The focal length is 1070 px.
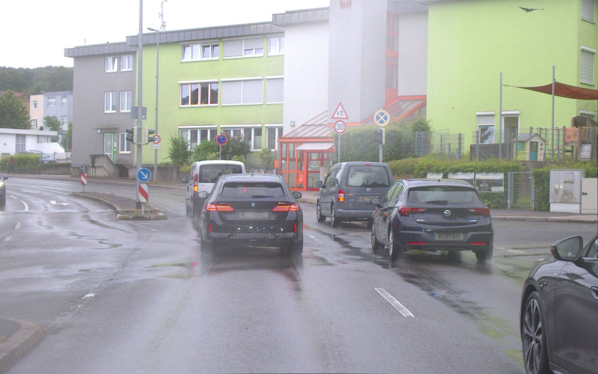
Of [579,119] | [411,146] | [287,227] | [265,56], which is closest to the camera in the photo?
[287,227]

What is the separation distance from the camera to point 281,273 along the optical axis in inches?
639

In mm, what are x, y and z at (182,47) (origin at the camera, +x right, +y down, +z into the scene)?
(-8355, -9781, 77664)

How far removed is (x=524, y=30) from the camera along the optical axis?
55.4 metres

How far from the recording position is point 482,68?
187 feet

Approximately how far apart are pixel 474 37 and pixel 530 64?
12.0ft

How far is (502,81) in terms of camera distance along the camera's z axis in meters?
56.1

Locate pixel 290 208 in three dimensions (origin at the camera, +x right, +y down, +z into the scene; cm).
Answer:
(-11, 44, 1874)

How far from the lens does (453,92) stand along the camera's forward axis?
190ft

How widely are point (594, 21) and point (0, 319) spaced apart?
4905 cm

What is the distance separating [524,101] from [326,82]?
14.9m

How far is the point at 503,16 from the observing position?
5617 centimetres

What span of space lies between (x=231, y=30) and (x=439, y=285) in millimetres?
58136

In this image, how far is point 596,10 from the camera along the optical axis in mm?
54218

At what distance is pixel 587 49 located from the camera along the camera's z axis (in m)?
53.4

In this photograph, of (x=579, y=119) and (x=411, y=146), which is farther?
(x=579, y=119)

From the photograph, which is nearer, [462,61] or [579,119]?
[579,119]

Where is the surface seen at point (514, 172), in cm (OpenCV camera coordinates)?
(772, -36, 3779)

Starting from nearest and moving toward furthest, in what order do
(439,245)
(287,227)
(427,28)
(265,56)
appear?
(439,245), (287,227), (427,28), (265,56)

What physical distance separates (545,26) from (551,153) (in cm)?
1269

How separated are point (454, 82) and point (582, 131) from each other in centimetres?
1127

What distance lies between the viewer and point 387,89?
6073 cm

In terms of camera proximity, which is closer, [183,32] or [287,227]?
[287,227]
